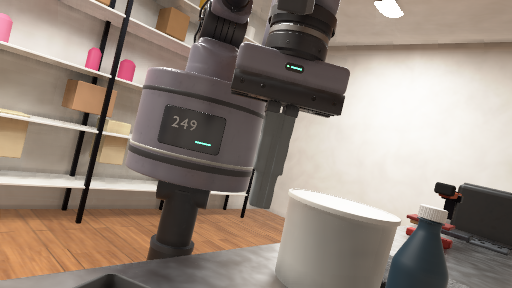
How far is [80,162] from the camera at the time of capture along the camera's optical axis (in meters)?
3.530

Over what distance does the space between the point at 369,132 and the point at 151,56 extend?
3.289m

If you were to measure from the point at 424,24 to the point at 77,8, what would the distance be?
3.978 metres

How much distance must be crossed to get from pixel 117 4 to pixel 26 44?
1.001m

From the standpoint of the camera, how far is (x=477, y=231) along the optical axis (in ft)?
6.178

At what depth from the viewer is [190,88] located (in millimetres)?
746

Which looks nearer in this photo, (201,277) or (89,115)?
(201,277)

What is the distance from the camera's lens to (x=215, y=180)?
77.3 centimetres

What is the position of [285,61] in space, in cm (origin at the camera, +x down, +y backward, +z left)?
(-7.9, -31.2, -2.8)

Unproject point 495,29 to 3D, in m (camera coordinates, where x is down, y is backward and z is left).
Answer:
(-1.334, -3.799, -2.791)

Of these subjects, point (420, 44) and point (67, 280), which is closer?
point (67, 280)

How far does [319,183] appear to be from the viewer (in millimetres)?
5390

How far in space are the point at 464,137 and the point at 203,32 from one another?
4.356m

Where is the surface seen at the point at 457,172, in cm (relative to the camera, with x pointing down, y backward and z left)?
(36.4, -415.8, -257.0)

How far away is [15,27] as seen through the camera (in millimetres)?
2914

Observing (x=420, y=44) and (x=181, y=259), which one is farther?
(x=420, y=44)

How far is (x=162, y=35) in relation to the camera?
348.6cm

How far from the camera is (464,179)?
409.8cm

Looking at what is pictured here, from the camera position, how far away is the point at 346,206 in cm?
64.3

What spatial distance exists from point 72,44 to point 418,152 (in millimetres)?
4401

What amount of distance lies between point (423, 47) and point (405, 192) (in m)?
2.079

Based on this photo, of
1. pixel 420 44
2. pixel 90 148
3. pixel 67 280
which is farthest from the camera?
pixel 420 44

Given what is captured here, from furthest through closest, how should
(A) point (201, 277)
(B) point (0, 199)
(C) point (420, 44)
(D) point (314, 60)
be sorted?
1. (C) point (420, 44)
2. (B) point (0, 199)
3. (A) point (201, 277)
4. (D) point (314, 60)
